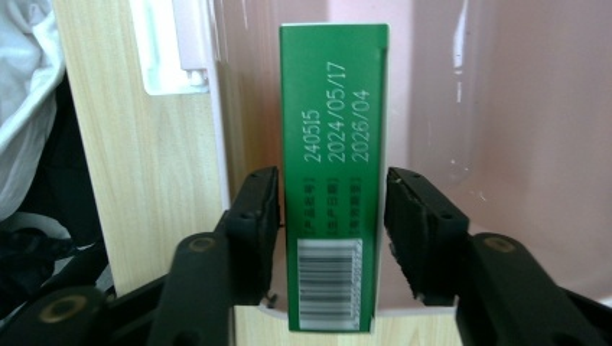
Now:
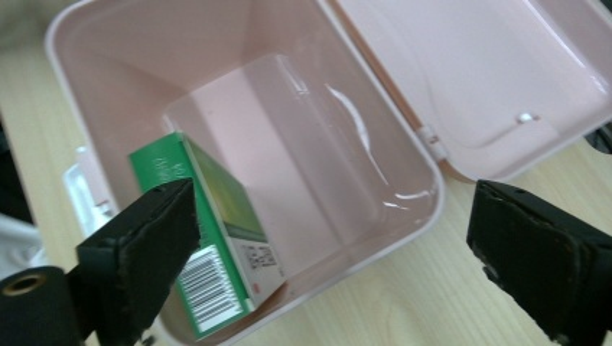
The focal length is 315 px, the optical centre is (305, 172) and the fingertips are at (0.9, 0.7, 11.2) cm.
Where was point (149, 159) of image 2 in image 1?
[317, 56]
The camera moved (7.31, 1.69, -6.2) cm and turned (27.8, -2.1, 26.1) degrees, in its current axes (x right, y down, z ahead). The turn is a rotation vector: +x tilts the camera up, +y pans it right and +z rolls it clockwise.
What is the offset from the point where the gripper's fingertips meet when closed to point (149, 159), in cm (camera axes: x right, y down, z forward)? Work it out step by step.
Match in image 1: (317, 56)
Lens distortion: small
With the camera's turn undone = (317, 56) rotated by (-27.8, 2.1, -26.1) degrees = (312, 212)
Parallax in x = 312 − 149 = 163 px
Pixels from centre = 312 − 305 = 7 px
Depth = (focal length × move right − pixels from centre × move ahead) ÷ parallax = (315 × 7.31 − 7 × (-6.2)) ÷ 163 = (2302.65 − (-43.4)) ÷ 163 = 2346.05 ÷ 163 = 14.4 cm
Right of the camera = (x − centre x) × depth ÷ focal length = (149 − 305) × 14.4 ÷ 315 = -7.1 cm
Down from the camera = (y − centre y) × depth ÷ focal length = (159 − 172) × 14.4 ÷ 315 = -0.6 cm
Offset = (right, down, depth) − fingertips = (-7.1, -0.6, 14.4) − (0.9, 0.7, 11.2) = (-8.0, -1.3, 3.2) cm
Between the fingers? no
